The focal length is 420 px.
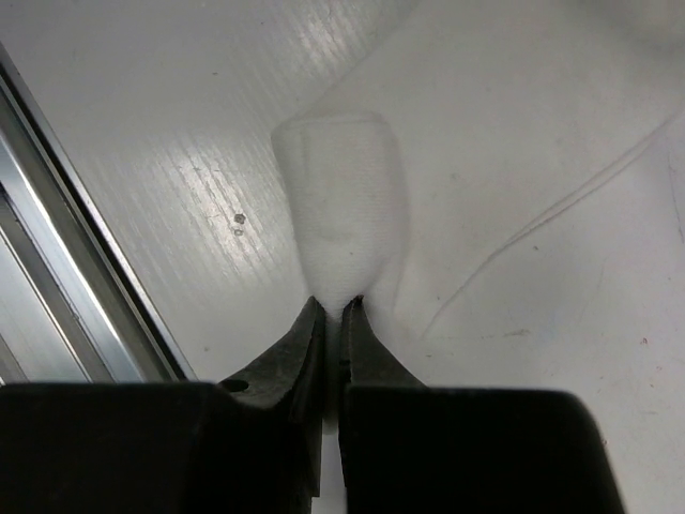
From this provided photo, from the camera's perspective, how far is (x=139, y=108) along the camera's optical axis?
0.157 m

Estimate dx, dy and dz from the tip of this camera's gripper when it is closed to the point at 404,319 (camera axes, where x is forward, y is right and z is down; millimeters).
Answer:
(10, 25, 6)

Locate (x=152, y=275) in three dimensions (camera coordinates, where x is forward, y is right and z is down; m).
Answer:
(0.159, -0.075, 0.008)

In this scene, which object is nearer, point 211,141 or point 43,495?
point 43,495

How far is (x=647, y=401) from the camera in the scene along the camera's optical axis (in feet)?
0.528

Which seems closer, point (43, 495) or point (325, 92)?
point (43, 495)

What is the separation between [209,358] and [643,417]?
0.555 ft

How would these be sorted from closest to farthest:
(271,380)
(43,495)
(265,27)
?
(43,495), (271,380), (265,27)

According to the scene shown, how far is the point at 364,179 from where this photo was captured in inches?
5.57

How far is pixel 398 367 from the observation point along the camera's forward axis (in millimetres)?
86

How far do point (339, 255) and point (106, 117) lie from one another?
0.341 feet

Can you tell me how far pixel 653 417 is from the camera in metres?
0.161

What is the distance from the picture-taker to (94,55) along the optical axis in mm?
156

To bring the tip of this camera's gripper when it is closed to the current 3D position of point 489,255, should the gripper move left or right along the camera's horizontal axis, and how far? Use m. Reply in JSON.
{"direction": "right", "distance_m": 0.058}

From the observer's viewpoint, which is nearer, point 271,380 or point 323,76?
point 271,380

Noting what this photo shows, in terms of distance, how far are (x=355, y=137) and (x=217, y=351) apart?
0.095 m

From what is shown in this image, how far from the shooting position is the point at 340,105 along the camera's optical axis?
0.157 m

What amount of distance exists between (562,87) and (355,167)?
3.38 inches

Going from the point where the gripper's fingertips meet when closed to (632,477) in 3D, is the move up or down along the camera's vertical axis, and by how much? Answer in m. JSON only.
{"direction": "down", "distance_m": 0.068}

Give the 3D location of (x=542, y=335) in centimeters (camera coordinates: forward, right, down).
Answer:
(16.0, 7.3, 3.1)

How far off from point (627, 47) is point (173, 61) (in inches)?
6.70

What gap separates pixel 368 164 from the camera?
0.143 meters

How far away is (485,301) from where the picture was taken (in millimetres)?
160

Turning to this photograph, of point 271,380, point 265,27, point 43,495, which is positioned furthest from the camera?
point 265,27

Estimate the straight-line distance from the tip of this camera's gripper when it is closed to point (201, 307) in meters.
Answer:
0.052

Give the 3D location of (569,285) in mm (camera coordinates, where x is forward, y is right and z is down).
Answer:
(159, 83, 12)

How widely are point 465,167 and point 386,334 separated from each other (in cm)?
6.9
